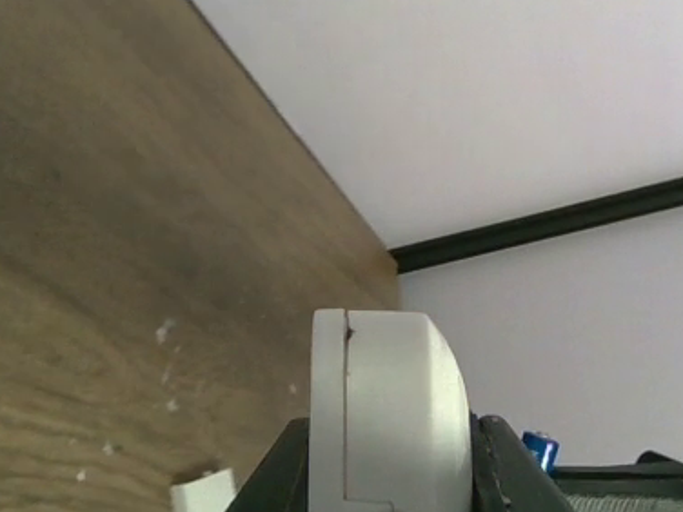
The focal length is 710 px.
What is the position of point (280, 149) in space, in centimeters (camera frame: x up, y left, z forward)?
(10.5, 5.9, 70.2)

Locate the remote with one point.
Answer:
(387,458)

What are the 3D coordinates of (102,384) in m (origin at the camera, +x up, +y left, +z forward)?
(-0.067, 0.126, 0.391)

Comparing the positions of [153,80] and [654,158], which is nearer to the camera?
[153,80]

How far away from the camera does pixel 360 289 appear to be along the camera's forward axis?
0.83 metres

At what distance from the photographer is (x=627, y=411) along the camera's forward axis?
83.8 centimetres

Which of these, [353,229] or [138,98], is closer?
[138,98]

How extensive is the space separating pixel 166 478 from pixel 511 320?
61.9cm

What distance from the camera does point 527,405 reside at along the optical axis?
887 mm

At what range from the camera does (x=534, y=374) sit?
0.90 m

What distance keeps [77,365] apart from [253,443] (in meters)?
0.18

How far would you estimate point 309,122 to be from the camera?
789 mm

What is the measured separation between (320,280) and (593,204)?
440mm

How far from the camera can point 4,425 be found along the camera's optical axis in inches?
12.85

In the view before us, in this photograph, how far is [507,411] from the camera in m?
0.89

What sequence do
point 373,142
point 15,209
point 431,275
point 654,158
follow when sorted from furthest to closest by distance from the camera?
point 431,275 > point 654,158 > point 373,142 > point 15,209

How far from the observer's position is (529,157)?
862 millimetres

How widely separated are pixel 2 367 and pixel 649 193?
0.83 metres
